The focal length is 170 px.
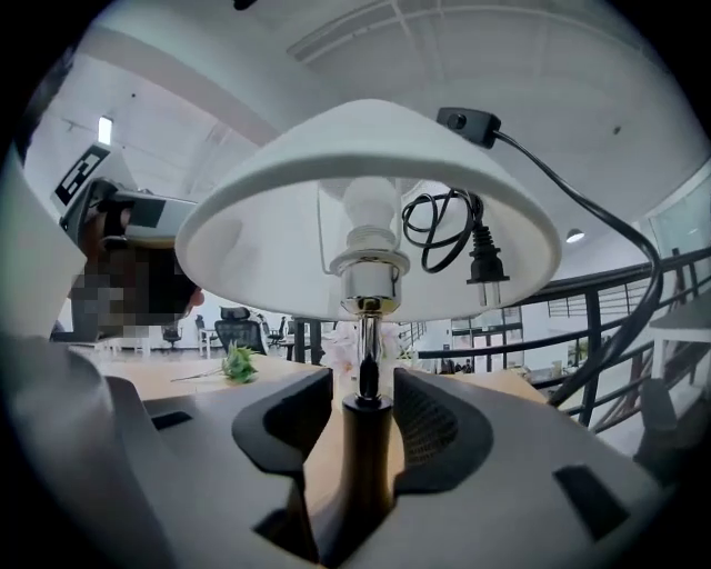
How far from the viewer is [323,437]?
23.5 centimetres

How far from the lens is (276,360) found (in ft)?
2.532

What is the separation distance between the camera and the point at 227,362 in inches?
19.40

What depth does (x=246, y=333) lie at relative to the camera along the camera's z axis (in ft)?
5.134

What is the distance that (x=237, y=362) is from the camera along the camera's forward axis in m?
0.483

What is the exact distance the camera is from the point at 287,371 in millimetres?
600

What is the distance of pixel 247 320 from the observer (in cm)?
169.0

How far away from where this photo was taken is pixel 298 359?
1.115 meters

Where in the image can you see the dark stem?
(361, 477)

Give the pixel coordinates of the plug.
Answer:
(480, 250)
